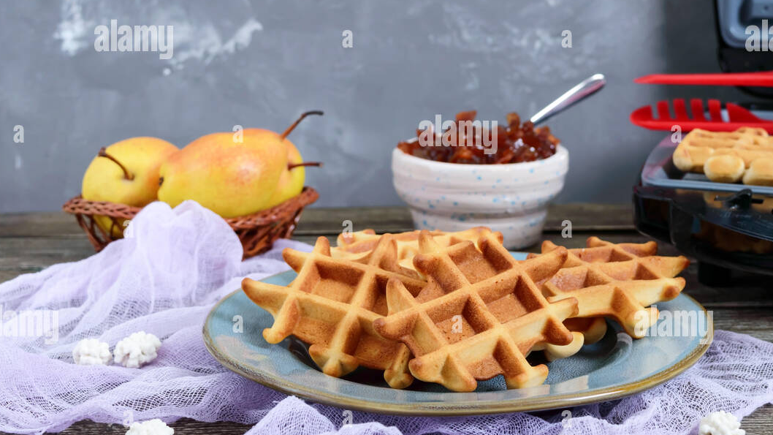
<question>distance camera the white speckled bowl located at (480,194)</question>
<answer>About 898 mm</answer>
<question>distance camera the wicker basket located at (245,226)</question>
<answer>About 865 mm</answer>
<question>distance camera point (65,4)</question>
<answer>About 1066 mm</answer>
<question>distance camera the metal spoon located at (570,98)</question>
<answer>About 988 mm</answer>
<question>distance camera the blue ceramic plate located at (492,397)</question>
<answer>About 629 mm</answer>
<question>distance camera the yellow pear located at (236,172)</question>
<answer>About 877 mm</answer>
